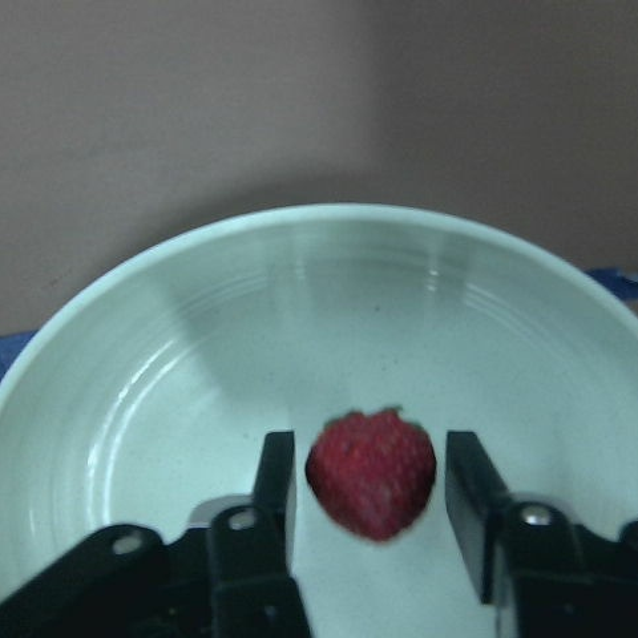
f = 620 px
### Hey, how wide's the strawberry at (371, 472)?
approx. 30 millimetres

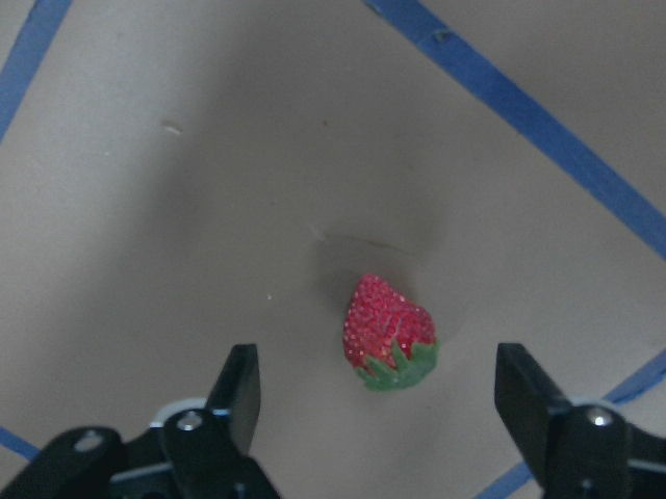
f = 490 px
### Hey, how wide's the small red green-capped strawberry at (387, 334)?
approx. 34 millimetres

